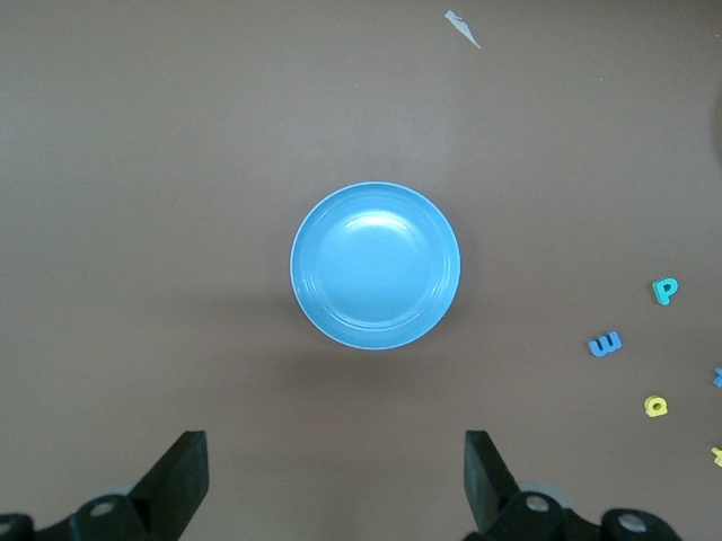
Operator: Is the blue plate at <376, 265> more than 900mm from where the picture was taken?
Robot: No.
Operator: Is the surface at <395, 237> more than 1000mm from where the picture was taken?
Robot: No.
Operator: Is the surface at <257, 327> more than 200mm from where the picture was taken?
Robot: Yes.
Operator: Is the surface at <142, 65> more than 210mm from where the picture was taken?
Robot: Yes.
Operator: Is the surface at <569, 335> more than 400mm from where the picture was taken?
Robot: Yes.
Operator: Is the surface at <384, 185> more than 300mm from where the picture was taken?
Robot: Yes.
